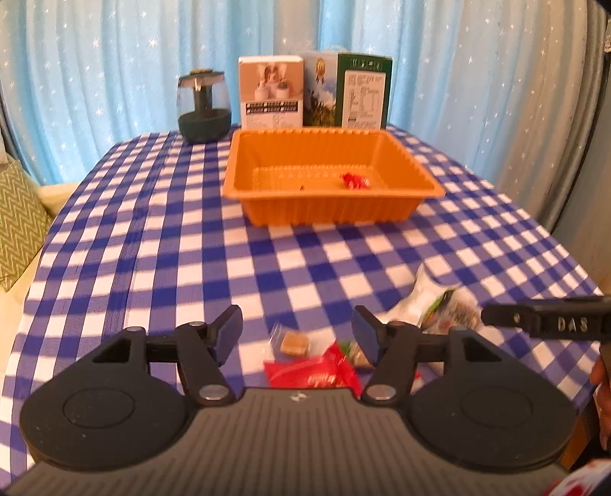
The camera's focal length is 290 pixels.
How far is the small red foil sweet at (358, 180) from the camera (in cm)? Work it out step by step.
Actual span ≈ 3.9 cm
Edges: (343, 181), (369, 180)
Apparent span = √((369 − 343)² + (181 − 180)²) = 26 px
Distance from the camera = focal length × actual span ÷ apparent span = 290 × 3.9 ÷ 26 = 43.5 cm
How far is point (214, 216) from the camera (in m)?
0.37
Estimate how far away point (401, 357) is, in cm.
7.4
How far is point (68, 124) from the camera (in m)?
0.79
